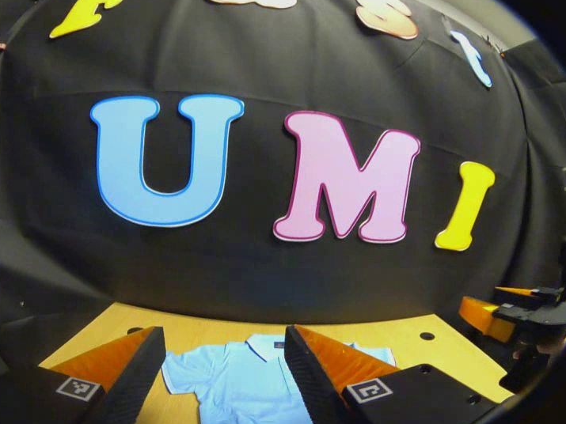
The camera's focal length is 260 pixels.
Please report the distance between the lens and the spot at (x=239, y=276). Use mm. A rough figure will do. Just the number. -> 578
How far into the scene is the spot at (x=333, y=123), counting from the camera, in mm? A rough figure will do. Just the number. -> 523
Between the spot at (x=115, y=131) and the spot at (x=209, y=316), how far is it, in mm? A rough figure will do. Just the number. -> 592
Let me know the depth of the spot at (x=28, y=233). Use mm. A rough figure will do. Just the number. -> 419
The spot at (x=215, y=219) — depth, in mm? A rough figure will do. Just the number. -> 520
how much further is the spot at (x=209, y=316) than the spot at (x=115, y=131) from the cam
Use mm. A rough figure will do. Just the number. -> 213
